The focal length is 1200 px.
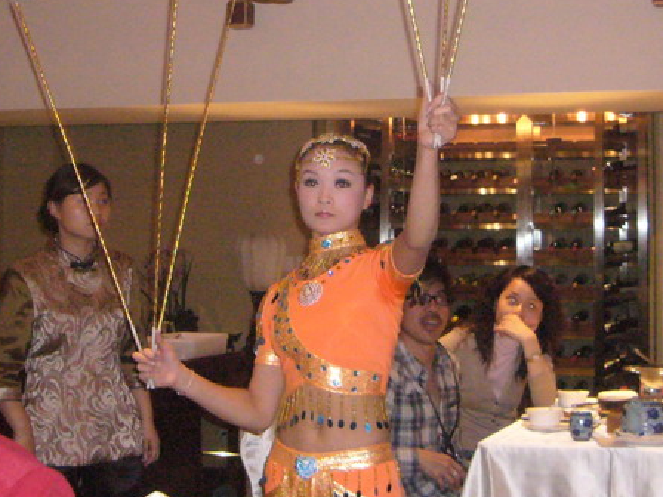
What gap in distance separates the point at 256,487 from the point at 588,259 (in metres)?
3.51

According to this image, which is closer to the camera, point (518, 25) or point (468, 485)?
point (468, 485)

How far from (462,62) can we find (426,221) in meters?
2.67

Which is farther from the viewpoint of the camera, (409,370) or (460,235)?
(460,235)

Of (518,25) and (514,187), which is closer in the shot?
(518,25)

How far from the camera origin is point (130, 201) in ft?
22.2

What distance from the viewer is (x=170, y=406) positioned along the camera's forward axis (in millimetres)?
5065

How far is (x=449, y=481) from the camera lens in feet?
12.6

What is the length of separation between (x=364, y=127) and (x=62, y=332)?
131 inches

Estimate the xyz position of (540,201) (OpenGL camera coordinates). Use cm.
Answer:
(119, 27, -686)

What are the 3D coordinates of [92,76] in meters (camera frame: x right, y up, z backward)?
(-1.12, 0.80, -5.57)

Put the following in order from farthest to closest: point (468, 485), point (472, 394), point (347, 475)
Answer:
point (472, 394), point (468, 485), point (347, 475)

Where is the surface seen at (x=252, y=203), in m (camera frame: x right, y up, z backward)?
(-0.43, 0.25, -6.57)

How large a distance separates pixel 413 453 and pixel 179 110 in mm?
2392

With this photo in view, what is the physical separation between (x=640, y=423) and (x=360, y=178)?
1.28 m

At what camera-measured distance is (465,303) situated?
22.8 feet

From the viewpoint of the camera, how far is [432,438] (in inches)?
155

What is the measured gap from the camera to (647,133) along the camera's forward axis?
642 cm

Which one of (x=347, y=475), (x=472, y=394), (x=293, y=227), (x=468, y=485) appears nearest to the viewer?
(x=347, y=475)

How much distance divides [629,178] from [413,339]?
10.2ft

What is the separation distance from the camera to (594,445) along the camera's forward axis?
11.8 feet

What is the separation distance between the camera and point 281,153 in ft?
21.2

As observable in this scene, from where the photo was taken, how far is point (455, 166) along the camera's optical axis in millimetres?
6976
